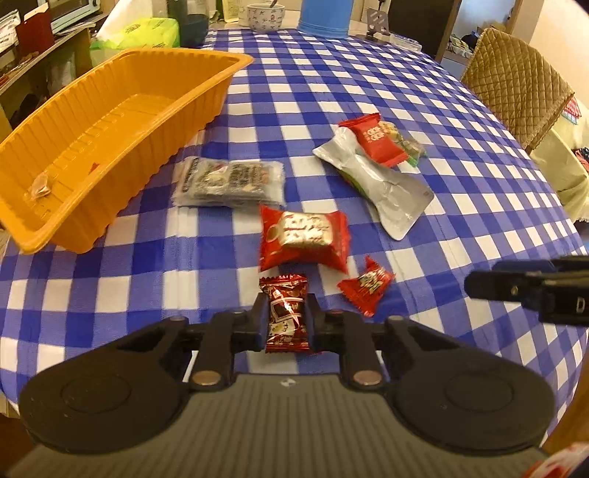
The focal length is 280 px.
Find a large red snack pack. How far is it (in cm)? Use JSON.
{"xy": [303, 239], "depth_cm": 17.1}
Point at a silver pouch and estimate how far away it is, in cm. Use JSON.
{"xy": [375, 180], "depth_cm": 21.9}
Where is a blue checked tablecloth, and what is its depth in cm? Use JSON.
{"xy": [331, 92], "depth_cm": 34.1}
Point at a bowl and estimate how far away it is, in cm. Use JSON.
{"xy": [265, 16], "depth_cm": 46.7}
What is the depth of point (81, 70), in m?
0.749
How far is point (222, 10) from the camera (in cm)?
55.8
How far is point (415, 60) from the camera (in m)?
0.526
